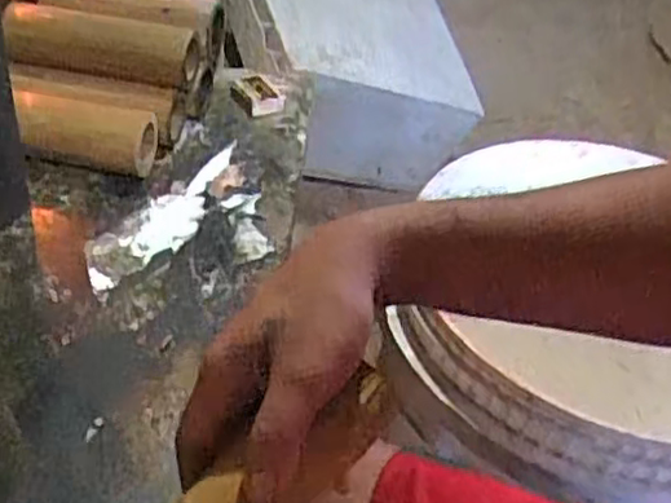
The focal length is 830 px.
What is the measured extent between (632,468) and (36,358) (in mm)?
440

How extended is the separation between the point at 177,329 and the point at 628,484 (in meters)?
0.356

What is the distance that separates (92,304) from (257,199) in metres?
0.181

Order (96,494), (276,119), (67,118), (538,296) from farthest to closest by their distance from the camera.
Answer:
(276,119), (67,118), (96,494), (538,296)

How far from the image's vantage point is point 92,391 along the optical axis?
20.59 inches

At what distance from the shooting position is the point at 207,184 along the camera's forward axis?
0.712 m

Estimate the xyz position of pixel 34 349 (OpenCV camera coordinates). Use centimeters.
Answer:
(-20.4, 6.6, 54.3)

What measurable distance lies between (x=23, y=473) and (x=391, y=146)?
2.958 feet

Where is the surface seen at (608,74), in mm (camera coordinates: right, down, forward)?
(572, -374, 1826)

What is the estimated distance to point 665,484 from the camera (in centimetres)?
63.9

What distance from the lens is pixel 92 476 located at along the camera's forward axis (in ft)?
1.570

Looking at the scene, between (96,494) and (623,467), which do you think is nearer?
(96,494)

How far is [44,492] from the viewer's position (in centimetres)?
46.3

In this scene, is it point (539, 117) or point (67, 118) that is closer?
point (67, 118)

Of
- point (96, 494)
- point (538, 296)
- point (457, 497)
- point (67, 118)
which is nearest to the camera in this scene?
point (538, 296)

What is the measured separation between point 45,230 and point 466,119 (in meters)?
0.819

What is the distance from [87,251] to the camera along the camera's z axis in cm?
62.7

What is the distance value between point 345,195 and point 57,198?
67.9cm

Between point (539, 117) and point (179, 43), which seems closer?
point (179, 43)

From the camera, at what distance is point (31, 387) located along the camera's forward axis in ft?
1.700

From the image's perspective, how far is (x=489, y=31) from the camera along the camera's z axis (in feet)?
5.203

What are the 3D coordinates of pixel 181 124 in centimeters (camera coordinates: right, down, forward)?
(-14.3, -11.8, 76.1)

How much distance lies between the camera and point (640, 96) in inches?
74.13
